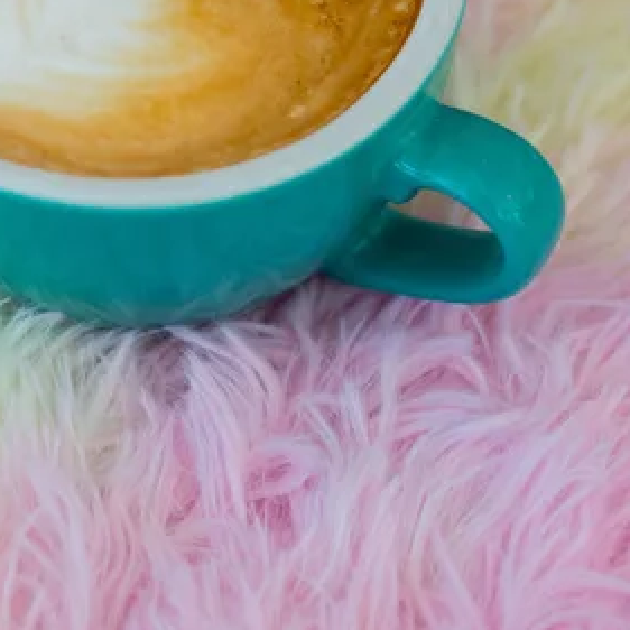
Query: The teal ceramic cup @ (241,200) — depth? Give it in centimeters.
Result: 36.3 centimeters
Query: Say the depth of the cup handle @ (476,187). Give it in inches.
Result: 14.6 inches
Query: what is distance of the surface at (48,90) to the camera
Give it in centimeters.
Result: 38.8 centimeters
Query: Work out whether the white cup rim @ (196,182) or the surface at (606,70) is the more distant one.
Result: The surface at (606,70)
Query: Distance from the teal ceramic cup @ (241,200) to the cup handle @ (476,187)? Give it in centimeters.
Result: 3.7 centimeters
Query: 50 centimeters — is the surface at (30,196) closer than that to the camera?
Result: Yes
